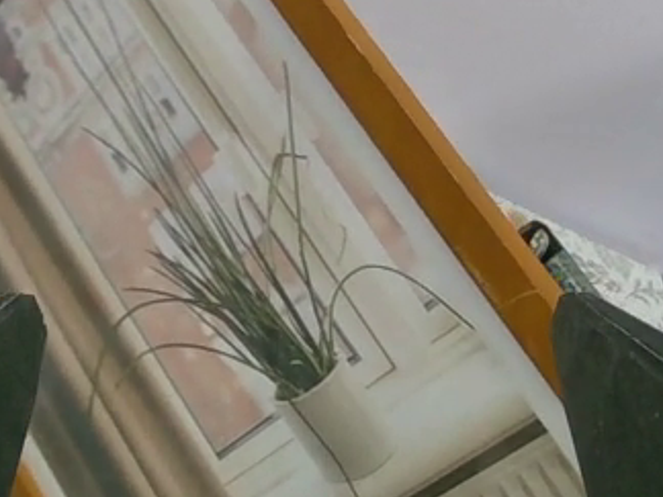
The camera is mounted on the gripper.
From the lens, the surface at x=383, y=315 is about 37.5 cm away.
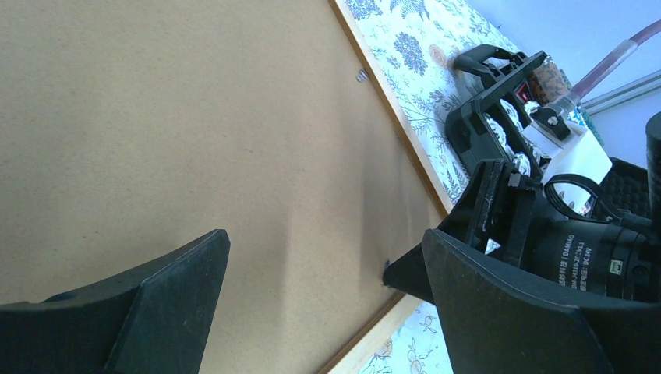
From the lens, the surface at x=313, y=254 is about 25.2 cm away.
